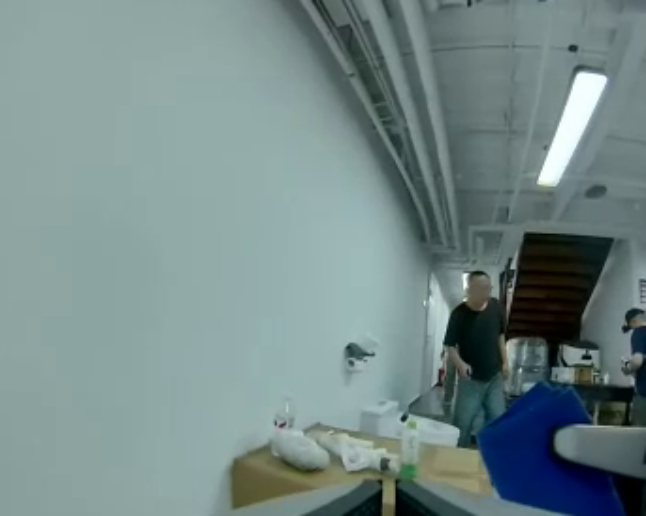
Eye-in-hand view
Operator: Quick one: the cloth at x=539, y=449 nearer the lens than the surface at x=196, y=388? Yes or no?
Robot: yes
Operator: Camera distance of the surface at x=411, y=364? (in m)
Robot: 3.201 metres
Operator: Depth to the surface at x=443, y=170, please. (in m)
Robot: 2.241 metres
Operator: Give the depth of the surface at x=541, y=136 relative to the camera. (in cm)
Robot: 197.1 centimetres
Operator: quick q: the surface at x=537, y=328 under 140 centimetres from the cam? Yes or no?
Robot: no
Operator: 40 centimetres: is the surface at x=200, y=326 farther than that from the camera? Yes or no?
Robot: yes
